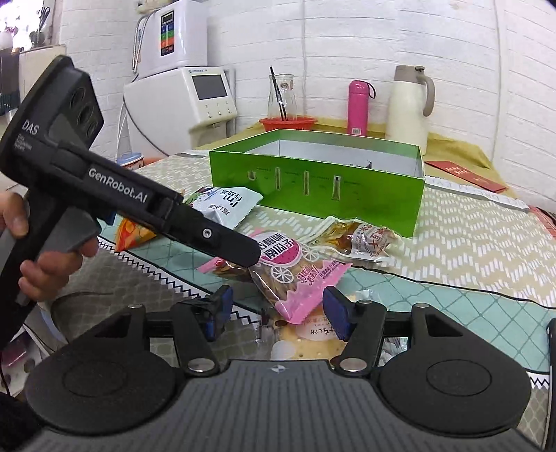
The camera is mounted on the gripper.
(1) What's the camera depth reading for pixel (415,184)?
Solution: About 0.235 m from the camera.
(2) What's the camera depth reading for pixel (267,209)?
Solution: About 0.334 m from the camera.
(3) What's the camera depth reading for pixel (285,95)?
Solution: About 0.737 m from the camera.
(4) What's the camera depth reading for pixel (191,111)?
Solution: About 0.771 m from the camera.
